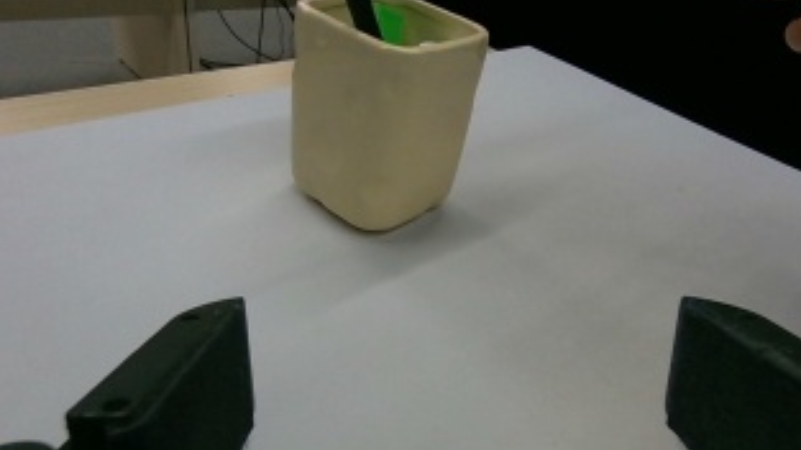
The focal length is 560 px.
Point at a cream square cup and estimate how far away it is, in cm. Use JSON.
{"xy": [385, 106], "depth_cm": 26.9}
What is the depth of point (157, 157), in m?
0.353
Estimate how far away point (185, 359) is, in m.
0.077
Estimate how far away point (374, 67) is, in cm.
26.2
